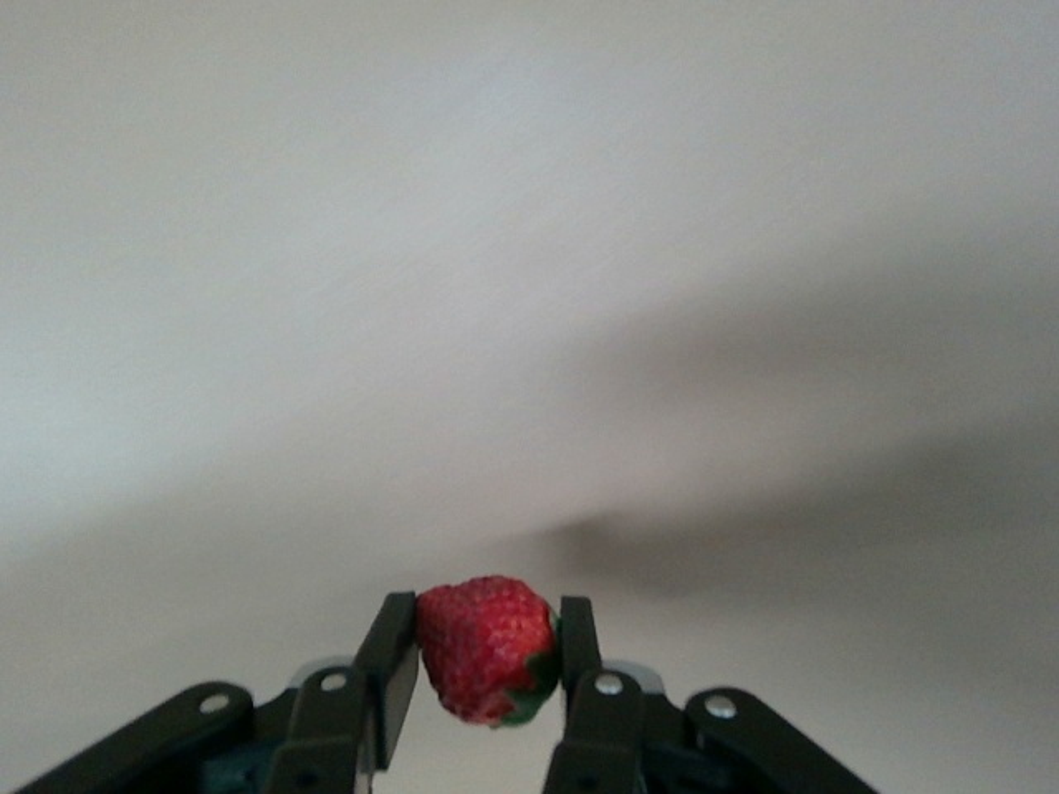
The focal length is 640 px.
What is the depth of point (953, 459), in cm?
18.1
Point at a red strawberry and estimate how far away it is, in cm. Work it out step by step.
Location: (487, 629)
Edges: (484, 578), (492, 725)
Apparent span = √((492 - 484)² + (725 - 578)²) = 147 px
Real span ≈ 3.1 cm
Depth = focal length · real span / apparent span = 640 · 3.1 / 147 = 13.5 cm
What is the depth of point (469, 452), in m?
0.216
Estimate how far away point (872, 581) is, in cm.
19.2
